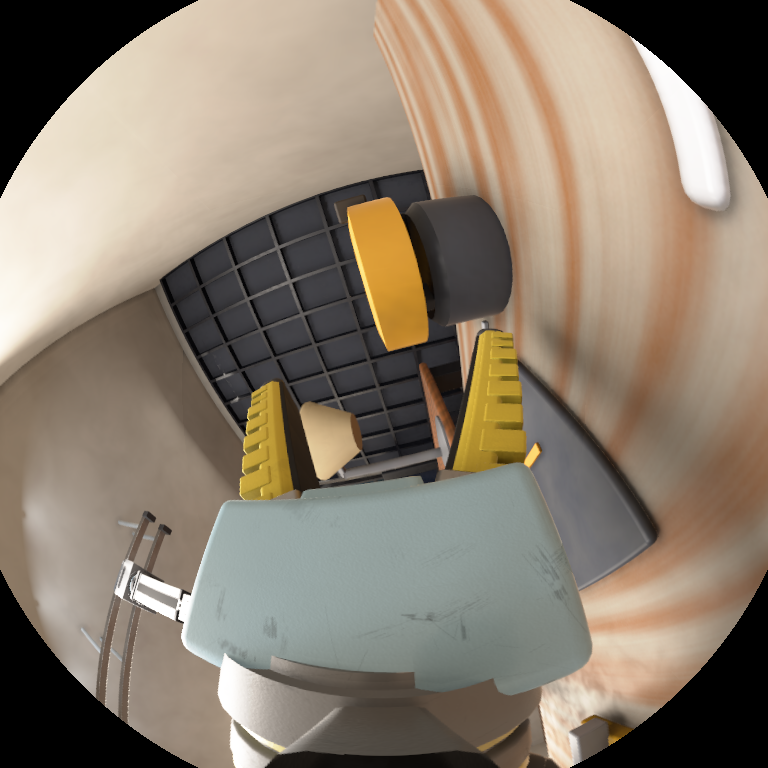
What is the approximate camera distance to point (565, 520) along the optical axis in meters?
0.12

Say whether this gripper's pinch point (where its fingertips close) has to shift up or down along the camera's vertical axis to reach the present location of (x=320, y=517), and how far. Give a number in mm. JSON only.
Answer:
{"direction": "down", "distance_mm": 33}

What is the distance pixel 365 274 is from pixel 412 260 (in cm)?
2.8

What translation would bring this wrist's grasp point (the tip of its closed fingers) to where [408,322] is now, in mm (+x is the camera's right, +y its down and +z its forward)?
(18, -34, 16)

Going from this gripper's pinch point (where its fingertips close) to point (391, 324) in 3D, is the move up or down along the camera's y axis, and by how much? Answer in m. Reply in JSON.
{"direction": "up", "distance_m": 0.032}

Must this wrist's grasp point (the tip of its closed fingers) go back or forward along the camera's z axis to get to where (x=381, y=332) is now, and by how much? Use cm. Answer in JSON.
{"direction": "forward", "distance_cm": 2.4}

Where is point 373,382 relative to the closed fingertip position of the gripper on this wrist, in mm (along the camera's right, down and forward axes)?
(-90, -8, 2114)

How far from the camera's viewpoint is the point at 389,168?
1.16 m

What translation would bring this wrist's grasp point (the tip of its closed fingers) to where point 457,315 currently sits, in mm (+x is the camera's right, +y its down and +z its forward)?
(54, -44, 31)

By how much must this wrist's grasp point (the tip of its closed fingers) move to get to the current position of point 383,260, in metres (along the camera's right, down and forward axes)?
(0.002, -0.065, -0.007)

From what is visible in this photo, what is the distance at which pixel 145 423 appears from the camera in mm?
1386

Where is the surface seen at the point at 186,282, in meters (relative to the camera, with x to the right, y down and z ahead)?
(-1.650, -0.848, 1.585)

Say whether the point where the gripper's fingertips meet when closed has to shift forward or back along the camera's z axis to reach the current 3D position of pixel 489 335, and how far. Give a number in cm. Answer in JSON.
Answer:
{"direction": "back", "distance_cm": 2.4}

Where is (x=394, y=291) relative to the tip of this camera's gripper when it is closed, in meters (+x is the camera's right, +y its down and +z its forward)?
(0.008, -0.048, 0.000)

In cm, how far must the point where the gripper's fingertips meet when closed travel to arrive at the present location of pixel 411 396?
224.4

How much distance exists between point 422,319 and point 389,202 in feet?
0.27

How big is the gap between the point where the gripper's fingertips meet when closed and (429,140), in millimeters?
239

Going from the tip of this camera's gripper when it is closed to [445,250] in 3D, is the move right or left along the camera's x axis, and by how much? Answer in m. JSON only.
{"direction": "right", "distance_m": 0.039}

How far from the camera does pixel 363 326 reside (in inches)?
77.68

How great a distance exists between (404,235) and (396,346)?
0.08m
